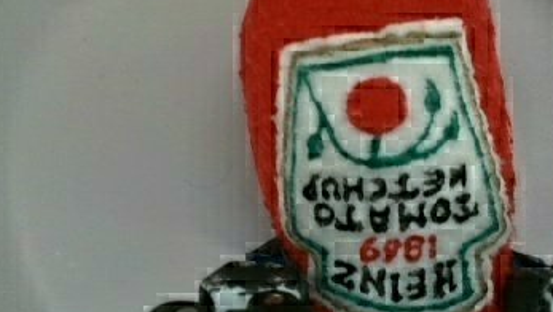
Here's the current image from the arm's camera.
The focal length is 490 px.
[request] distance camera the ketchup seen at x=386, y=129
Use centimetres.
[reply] Around 13.6 centimetres.
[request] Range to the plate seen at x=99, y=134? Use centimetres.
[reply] 18.7 centimetres from the camera.
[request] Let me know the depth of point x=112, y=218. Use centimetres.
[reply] That's 18.8 centimetres.
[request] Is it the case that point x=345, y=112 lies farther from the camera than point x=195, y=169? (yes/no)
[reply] no
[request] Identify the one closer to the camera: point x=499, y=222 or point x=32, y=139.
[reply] Point x=499, y=222.
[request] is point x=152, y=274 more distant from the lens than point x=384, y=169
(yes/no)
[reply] yes
